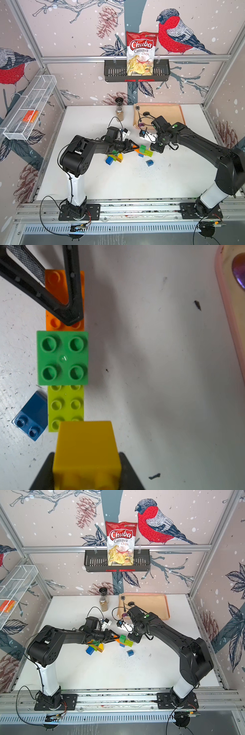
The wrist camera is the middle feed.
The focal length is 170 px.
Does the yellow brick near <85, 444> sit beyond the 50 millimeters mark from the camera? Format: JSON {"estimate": true}
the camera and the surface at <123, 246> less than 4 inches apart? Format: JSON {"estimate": false}
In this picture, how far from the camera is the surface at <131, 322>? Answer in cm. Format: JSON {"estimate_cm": 20.8}
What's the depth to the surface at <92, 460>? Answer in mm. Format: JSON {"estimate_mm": 78}
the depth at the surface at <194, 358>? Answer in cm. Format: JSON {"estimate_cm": 23.9}
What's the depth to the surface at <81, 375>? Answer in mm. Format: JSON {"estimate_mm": 117}
